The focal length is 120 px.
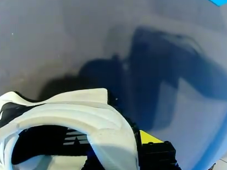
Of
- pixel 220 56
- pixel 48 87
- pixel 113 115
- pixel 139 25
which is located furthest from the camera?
pixel 220 56

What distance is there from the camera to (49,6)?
0.479ft

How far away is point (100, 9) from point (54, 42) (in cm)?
9.1

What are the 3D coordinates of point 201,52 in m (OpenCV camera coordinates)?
(0.199, -0.078, 0.203)

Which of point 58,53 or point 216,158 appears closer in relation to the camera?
point 58,53

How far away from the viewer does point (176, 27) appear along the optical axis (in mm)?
189

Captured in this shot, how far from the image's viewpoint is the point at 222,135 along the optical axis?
0.236 metres

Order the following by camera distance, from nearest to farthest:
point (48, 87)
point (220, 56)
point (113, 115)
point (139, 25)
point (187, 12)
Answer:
point (113, 115) → point (48, 87) → point (139, 25) → point (187, 12) → point (220, 56)

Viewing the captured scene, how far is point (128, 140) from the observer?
75 mm

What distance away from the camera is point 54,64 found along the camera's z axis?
0.154 metres

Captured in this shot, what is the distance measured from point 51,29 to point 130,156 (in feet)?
0.642

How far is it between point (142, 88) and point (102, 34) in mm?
106

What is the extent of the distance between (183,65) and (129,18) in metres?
0.135

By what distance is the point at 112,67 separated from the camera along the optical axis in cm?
16.9

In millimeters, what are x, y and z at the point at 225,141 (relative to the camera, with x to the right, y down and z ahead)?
(418, 220, 245)

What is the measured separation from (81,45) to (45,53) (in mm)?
58

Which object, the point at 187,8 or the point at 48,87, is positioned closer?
the point at 48,87

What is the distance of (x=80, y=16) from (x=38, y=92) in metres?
0.133

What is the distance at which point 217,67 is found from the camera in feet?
0.712

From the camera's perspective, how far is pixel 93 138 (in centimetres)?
7.2

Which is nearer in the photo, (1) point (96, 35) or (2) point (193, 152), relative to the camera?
(1) point (96, 35)

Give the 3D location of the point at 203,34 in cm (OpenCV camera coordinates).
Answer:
(22.1, -13.5, 20.6)

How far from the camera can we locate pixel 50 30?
150mm
